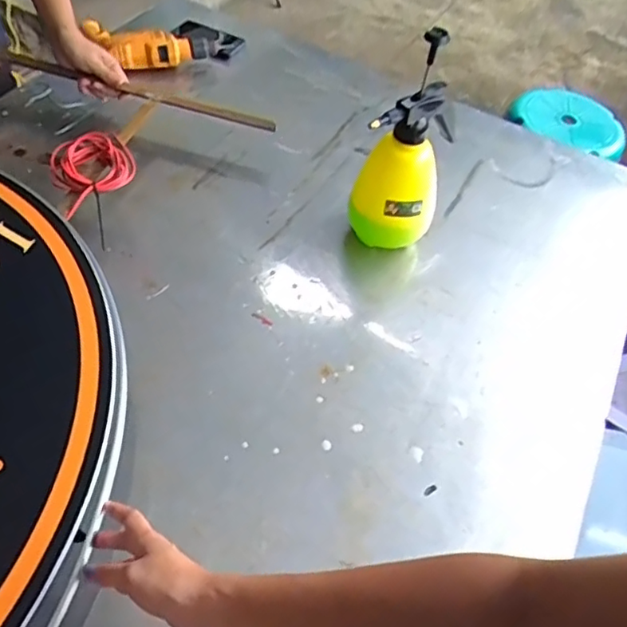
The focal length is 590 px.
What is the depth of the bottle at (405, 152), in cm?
92.3
